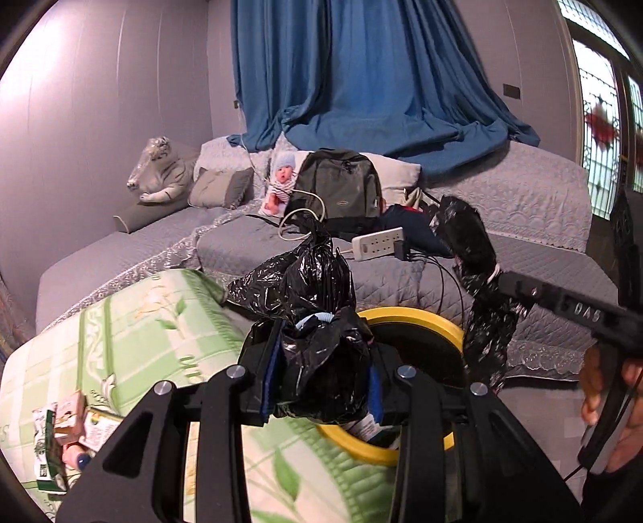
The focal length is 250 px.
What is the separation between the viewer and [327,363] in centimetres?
9.4

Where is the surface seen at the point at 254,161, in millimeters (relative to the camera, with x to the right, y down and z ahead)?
(-445, -653, 1497)

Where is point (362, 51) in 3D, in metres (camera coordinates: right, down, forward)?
(0.247, -1.272, 1.082)

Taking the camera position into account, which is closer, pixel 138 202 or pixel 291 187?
pixel 291 187

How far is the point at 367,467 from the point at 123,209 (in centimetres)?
207.8

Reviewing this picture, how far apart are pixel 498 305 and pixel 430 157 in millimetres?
1078

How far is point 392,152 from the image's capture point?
1.096 m

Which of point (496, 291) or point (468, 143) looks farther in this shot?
point (468, 143)

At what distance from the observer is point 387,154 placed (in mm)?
1108

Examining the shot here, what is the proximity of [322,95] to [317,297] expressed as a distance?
1599 mm

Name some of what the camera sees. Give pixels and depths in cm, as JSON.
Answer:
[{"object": "green patterned mat", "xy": [121, 322], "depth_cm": 35.9}, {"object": "backpack", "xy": [337, 185], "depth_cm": 102.8}, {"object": "plush tiger", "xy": [161, 173], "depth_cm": 147.8}, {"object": "black bin bag", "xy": [306, 282], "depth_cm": 12.5}, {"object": "doll", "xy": [281, 181], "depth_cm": 123.3}, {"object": "white power strip", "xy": [377, 241], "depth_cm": 78.5}]

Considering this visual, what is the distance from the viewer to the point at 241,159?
1536 mm

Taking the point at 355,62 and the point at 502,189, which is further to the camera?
the point at 355,62

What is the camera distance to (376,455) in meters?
0.207

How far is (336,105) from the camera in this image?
135.7 centimetres

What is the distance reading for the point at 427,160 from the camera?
1.032 meters

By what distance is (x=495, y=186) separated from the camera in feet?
3.053

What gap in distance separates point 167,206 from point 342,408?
1871mm
